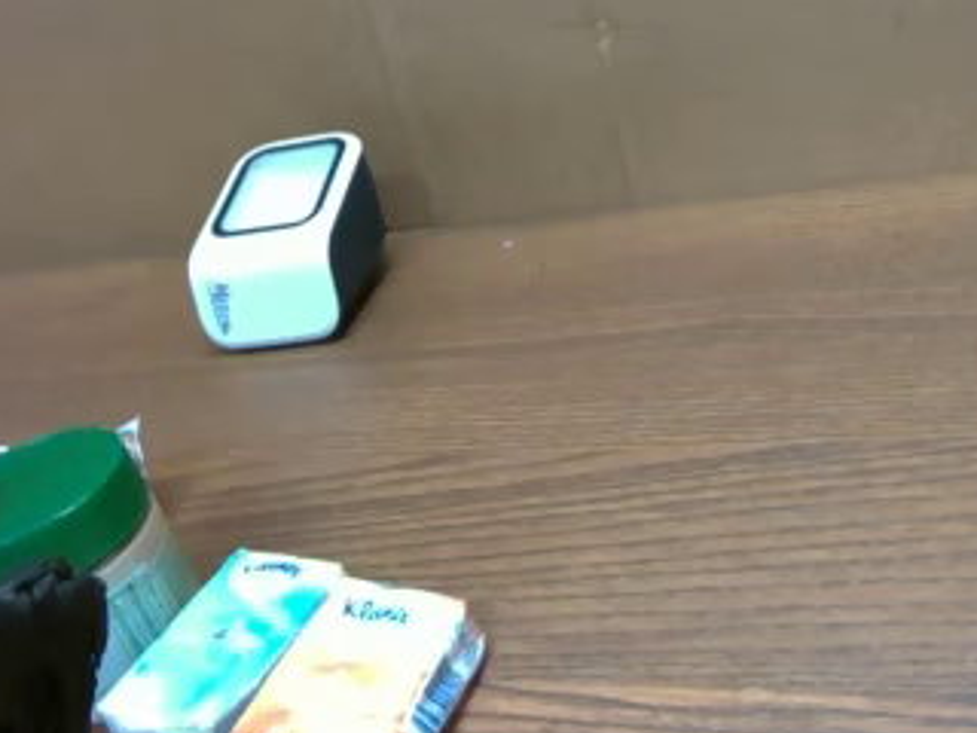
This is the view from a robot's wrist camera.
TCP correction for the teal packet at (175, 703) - Left 138 millimetres / down 188 millimetres.
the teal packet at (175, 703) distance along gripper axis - 148 millimetres.
